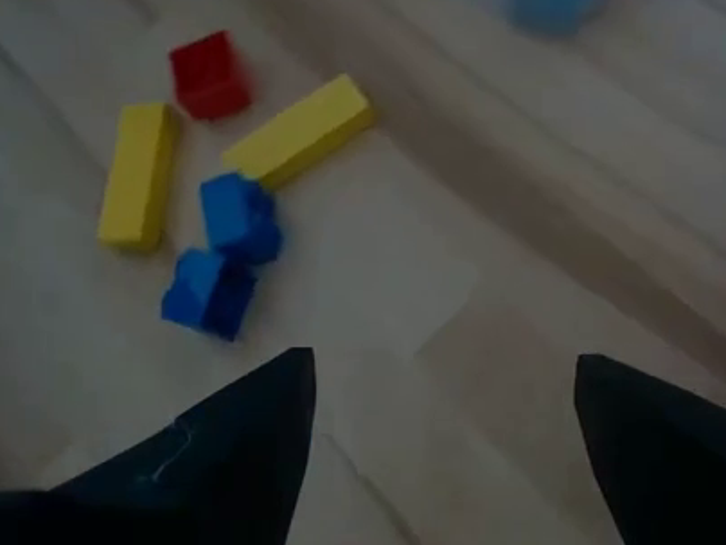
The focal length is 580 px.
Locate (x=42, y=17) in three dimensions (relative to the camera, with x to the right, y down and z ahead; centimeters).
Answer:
(-19.4, -15.5, 36.2)

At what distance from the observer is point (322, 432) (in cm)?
24.6

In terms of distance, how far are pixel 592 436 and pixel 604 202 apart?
16.8 cm

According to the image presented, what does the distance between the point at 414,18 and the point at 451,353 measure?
0.170m

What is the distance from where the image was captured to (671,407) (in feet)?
0.254

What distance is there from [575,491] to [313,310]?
0.427 ft

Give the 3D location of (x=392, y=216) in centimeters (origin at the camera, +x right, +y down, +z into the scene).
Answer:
(1.4, -2.5, 26.5)

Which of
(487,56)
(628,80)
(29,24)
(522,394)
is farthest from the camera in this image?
(29,24)

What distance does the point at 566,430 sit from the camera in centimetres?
22.1

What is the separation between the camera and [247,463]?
0.073 meters

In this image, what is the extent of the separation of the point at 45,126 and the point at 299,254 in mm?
177

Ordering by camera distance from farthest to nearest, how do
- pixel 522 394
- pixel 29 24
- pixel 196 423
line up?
pixel 29 24, pixel 522 394, pixel 196 423

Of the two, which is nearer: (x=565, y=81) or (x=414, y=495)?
(x=414, y=495)

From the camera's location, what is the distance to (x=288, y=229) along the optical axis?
0.910 ft

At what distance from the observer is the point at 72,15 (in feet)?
1.169

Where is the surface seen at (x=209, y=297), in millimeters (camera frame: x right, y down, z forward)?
(-62, 10, 242)

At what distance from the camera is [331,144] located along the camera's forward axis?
0.278 m

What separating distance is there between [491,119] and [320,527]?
7.53 inches

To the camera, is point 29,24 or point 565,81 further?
point 29,24

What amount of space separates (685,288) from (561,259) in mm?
49

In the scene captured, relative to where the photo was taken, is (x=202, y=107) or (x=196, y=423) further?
(x=202, y=107)

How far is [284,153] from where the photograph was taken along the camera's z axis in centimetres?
27.3

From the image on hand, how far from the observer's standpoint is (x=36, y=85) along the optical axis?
1.139 ft
